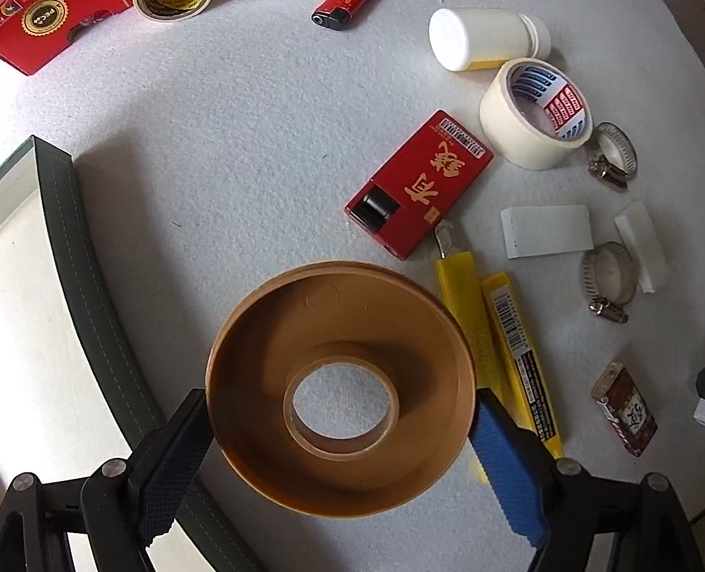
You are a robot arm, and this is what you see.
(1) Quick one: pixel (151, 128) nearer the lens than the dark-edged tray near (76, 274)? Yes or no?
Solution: No
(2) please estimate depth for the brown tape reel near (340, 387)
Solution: 15.3 centimeters
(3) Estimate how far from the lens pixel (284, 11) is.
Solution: 16.1 centimeters
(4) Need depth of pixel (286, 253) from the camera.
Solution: 15.4 centimeters
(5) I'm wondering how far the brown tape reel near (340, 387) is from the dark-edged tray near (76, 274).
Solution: 13.2 centimeters
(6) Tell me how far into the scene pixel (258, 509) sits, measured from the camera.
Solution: 14.7 centimeters
